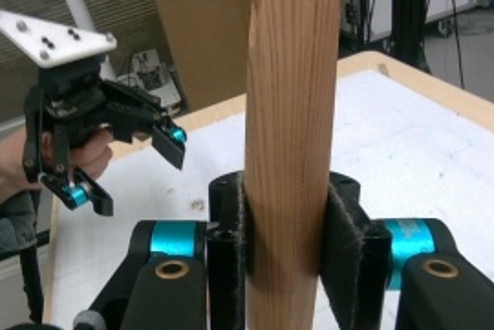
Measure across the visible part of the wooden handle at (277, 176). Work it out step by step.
Physical size ≈ 1.8 cm
Edge pixels: (246, 175), (326, 179)
Apparent size = √((326 - 246)² + (179 - 175)²) = 80 px
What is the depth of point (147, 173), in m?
0.535
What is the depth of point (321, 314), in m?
0.315
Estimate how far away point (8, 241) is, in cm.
39.6
